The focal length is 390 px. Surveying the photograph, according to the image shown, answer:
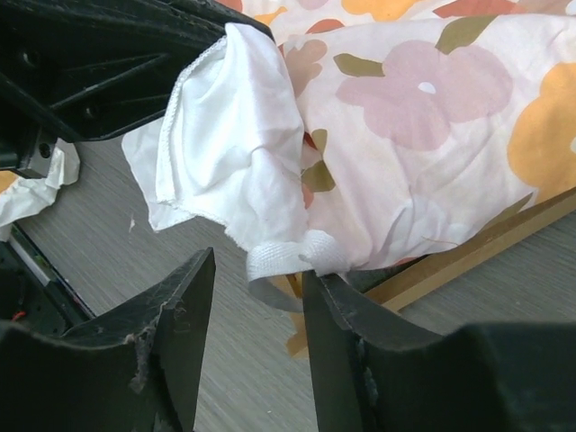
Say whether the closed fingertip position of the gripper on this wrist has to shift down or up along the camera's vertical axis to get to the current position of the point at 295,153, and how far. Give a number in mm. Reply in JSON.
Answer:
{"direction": "up", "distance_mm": 38}

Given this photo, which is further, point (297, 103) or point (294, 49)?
point (294, 49)

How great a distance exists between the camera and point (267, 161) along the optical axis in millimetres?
118

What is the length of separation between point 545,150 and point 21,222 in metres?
0.556

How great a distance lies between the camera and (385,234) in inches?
5.19

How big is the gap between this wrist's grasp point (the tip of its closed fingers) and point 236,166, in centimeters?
4.0

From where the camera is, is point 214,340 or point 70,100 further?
point 214,340

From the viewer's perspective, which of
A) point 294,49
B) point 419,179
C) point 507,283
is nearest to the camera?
point 419,179

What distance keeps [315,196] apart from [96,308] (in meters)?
0.358

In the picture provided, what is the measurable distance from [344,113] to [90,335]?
11.2cm

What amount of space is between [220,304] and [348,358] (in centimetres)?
30.3

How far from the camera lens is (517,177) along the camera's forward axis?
0.142 metres

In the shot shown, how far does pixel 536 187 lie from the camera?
0.147 metres

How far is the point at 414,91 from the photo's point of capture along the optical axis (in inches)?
5.95

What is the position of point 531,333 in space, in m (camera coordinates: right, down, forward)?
(0.022, 0.010, 0.036)

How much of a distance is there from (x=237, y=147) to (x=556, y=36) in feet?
0.422

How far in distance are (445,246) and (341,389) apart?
3.65 inches

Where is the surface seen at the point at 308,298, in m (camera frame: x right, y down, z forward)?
(0.006, 0.025, 0.118)

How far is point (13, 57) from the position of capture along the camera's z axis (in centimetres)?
11.7

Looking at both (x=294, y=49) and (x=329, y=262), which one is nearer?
(x=329, y=262)

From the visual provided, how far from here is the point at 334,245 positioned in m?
0.116

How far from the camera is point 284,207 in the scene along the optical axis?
118 millimetres

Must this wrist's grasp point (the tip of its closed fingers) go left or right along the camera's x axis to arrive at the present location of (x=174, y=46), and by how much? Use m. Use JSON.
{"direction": "left", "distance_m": 0.025}

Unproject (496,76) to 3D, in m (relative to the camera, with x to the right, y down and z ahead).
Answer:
(0.077, -0.052, 0.148)

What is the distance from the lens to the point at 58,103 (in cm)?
13.2

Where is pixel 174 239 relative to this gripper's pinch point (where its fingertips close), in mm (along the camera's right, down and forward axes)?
(-105, 7, 243)

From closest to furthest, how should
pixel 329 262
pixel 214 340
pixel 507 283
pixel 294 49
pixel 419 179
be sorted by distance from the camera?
1. pixel 329 262
2. pixel 419 179
3. pixel 294 49
4. pixel 507 283
5. pixel 214 340
